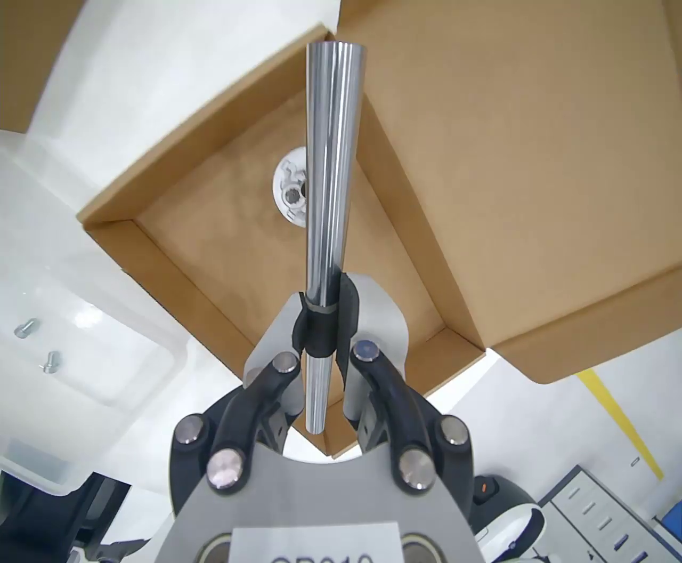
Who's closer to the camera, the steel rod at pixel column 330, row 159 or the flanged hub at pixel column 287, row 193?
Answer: The steel rod.
